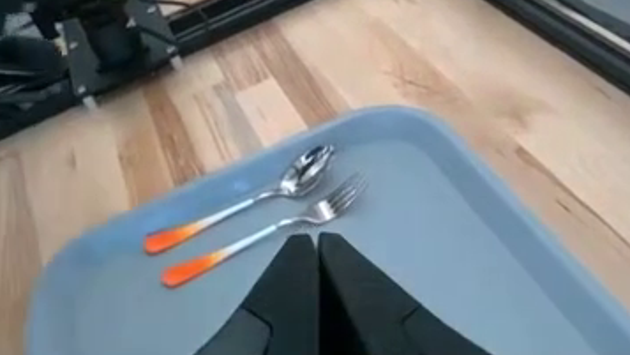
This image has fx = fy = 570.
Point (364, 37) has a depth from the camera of 0.600 m.
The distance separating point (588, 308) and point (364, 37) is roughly 0.349 m.
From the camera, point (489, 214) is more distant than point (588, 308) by 0.064 m.
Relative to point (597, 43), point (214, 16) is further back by 0.184 m.
